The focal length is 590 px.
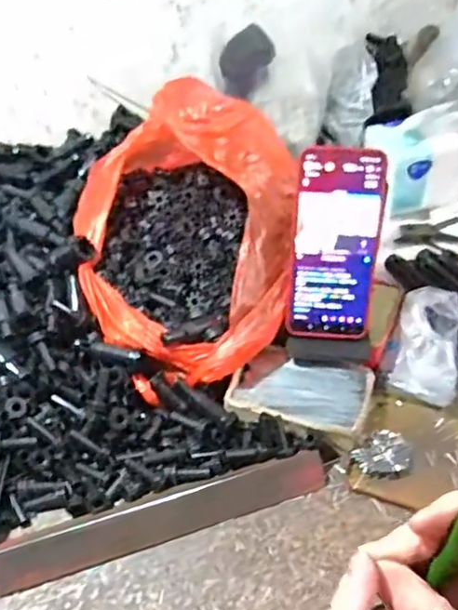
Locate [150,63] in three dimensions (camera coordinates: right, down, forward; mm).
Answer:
(-96, -284, 809)

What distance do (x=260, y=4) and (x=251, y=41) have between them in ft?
0.433

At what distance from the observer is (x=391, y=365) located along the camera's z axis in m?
0.587

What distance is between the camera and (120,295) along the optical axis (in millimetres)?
578

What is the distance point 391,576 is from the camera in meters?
0.224

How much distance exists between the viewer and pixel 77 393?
549mm

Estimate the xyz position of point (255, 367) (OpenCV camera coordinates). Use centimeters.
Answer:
(2.7, 6.7, 58.5)

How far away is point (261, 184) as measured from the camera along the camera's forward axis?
58.4cm

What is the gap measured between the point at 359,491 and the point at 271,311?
0.603ft

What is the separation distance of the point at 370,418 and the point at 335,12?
55.6 centimetres

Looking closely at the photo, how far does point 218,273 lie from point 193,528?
0.800ft

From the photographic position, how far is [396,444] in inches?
21.06

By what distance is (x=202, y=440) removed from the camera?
20.78 inches

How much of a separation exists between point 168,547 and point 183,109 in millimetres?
418

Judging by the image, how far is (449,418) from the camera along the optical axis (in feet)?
1.858

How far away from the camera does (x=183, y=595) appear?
440 mm

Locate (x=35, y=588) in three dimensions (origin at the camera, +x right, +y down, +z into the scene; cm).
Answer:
(-15.7, 23.1, 44.7)

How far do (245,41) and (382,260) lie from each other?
0.280 m
